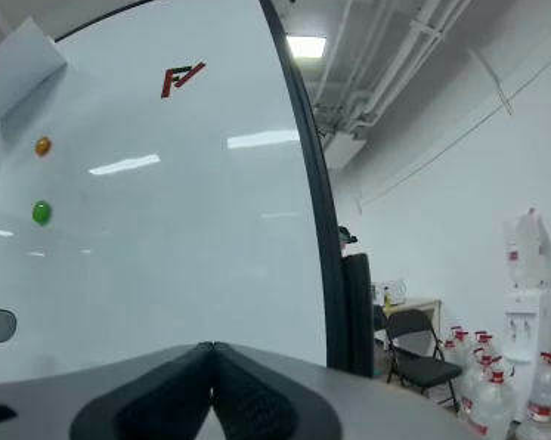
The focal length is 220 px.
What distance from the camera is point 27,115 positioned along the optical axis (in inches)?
9.40

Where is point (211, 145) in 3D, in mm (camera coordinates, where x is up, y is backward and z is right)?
(83, -233, -67)

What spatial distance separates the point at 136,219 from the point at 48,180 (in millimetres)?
178

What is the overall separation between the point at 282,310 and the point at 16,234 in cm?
37.7

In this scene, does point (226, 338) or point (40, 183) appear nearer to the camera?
point (226, 338)

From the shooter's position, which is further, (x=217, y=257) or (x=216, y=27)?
(x=216, y=27)

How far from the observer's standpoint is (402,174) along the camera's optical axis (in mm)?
2919

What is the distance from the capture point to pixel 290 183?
226mm

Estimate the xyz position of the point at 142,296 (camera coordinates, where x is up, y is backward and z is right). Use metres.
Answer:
(-0.076, -0.185, -0.127)

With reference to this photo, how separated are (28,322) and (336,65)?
3.383 metres

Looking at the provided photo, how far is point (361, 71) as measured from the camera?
249.8cm

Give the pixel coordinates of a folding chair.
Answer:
(411, 352)

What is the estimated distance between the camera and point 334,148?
348.7 centimetres

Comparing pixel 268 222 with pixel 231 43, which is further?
pixel 231 43

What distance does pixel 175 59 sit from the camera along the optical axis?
0.272 meters

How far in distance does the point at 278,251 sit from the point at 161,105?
0.766 ft

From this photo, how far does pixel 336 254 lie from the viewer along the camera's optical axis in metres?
0.209

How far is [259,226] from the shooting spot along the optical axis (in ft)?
0.698
